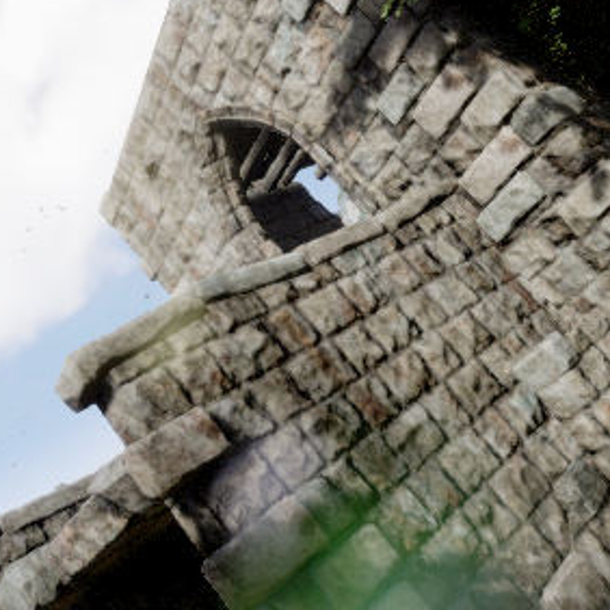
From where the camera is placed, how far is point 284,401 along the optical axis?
5.08m

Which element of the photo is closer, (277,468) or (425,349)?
(277,468)

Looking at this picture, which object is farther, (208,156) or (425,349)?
(208,156)

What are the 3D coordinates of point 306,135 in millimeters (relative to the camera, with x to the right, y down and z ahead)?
(-49, -1986, 8804)

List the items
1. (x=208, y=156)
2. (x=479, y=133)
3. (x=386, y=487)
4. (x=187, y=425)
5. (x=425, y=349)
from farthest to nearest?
(x=208, y=156)
(x=479, y=133)
(x=425, y=349)
(x=386, y=487)
(x=187, y=425)

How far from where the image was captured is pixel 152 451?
4158 mm

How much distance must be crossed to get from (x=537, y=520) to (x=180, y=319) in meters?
3.21

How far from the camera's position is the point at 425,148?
8010mm

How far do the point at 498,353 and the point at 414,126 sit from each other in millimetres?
2779

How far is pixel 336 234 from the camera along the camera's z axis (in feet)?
21.8

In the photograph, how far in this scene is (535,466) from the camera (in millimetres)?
5932

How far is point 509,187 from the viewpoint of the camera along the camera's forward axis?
750 centimetres

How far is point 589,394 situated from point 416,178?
3126 millimetres

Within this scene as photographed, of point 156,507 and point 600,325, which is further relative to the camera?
point 600,325

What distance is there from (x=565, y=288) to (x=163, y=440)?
15.9ft

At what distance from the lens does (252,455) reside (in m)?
4.64

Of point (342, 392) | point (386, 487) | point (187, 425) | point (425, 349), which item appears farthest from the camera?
point (425, 349)

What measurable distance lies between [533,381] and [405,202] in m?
2.26

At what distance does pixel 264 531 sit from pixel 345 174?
538 centimetres

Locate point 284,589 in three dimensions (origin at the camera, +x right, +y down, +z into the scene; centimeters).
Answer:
(-13, 177, 411)

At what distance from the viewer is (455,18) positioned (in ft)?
24.7

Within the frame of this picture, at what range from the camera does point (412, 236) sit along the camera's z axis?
722cm

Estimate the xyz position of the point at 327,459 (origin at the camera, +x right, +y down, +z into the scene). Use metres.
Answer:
(0.15, 1.13, 4.93)
